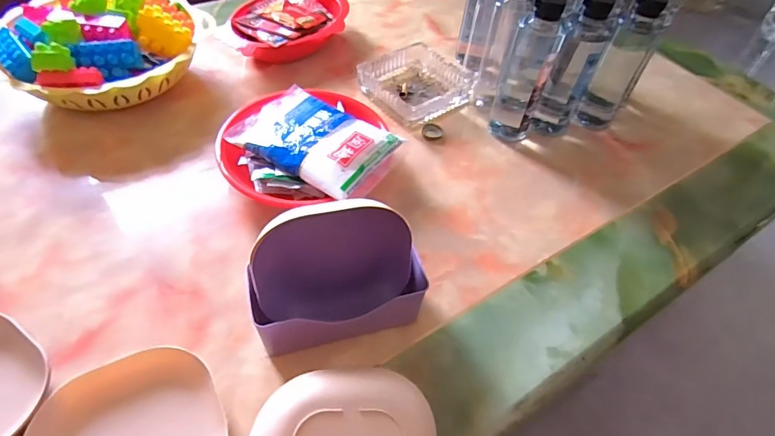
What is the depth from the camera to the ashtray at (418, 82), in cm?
63.9
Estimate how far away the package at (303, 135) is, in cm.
50.2
